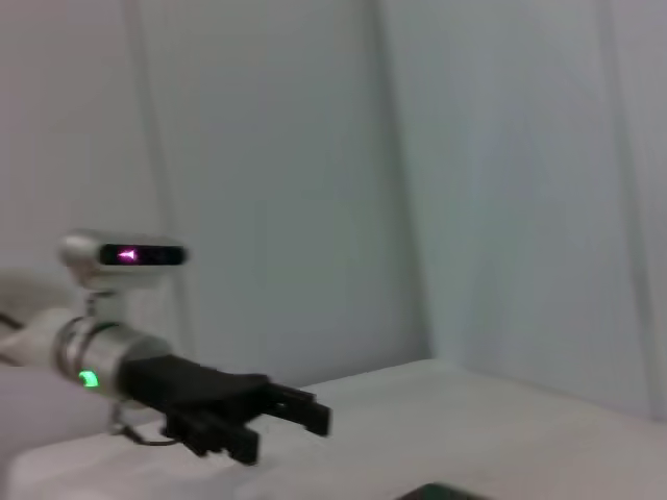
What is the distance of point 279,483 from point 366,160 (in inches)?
19.96

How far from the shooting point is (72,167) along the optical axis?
75.4cm

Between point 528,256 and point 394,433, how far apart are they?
0.243 metres

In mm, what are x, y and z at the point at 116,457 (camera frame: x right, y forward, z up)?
(-242, 689, -223)

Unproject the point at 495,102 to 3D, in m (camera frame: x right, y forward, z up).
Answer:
(0.173, 0.708, 0.167)

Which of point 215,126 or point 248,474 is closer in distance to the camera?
point 248,474

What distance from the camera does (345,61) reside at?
3.003ft

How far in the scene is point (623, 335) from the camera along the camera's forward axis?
1.983 ft

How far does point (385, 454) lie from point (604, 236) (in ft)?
0.975

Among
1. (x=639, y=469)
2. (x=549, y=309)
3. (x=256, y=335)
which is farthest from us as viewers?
(x=256, y=335)

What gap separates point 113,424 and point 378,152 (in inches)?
20.42

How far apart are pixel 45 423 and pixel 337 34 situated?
63.7cm

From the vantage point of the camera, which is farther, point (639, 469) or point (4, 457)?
point (4, 457)

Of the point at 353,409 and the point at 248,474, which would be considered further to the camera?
the point at 353,409

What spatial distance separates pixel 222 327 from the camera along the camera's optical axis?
84.7cm

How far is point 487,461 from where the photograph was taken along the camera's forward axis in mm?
579

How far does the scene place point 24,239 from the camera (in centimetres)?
73.6

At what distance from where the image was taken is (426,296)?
0.901 m

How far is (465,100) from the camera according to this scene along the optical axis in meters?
0.755

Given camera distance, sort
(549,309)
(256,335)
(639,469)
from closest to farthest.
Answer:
(639,469) < (549,309) < (256,335)

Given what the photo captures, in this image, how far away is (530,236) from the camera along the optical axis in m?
0.692

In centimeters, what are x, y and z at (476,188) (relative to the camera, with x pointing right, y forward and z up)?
(16.4, 76.1, 7.7)

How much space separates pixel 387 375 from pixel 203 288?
0.961ft
